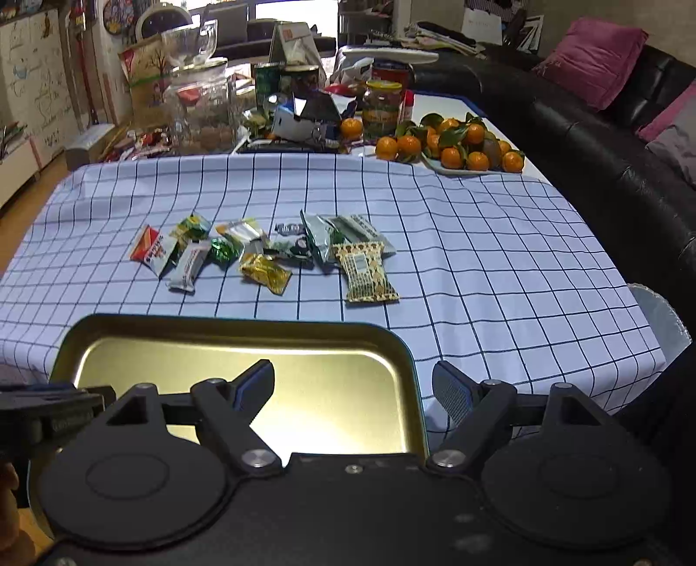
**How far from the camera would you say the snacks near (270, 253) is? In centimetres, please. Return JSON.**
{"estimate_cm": 32.4}

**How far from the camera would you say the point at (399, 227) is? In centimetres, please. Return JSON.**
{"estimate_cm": 38.9}

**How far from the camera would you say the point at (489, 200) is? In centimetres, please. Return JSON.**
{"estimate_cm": 44.8}

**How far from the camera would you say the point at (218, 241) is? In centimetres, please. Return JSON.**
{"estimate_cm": 32.9}

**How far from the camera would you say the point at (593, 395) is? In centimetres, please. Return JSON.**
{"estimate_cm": 25.1}

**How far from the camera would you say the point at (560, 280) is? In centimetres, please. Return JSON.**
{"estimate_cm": 33.9}

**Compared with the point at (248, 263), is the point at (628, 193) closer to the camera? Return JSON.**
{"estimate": false}

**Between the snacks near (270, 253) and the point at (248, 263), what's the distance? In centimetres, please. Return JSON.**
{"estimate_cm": 2.6}

